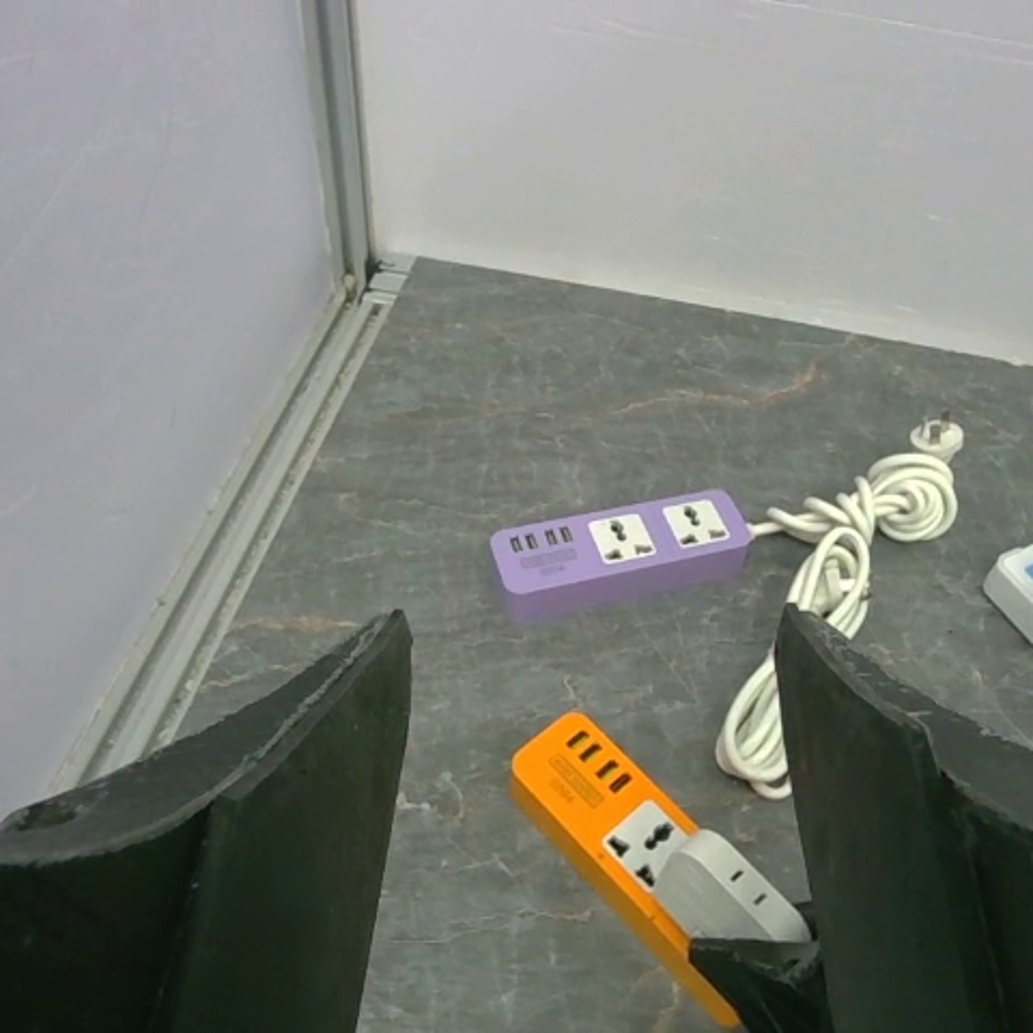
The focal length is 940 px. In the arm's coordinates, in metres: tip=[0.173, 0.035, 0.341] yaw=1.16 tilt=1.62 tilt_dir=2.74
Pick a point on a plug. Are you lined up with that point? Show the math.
Plug: at (717, 894)
Going straight down, the gripper lands: below the image
Error right in the image: about 0.072 m
Error up in the image: about 0.057 m
Image right, in the arm's axes = (cos(yaw), sin(yaw)) = (cos(1.16), sin(1.16)) = (0.399, 0.917)
Image up, in the arm's axes = (-sin(yaw), cos(yaw)) = (-0.917, 0.399)
Move = error right * image right + error up * image up = 0.072 * (0.399, 0.917) + 0.057 * (-0.917, 0.399) = (-0.024, 0.089) m
Goal = tip + move = (0.173, 0.035) + (-0.024, 0.089) = (0.149, 0.124) m
Distance to move = sqrt((-0.024)^2 + 0.089^2) = 0.092 m
Lined up (within 0.02 m)? 0.092 >= 0.02, so no
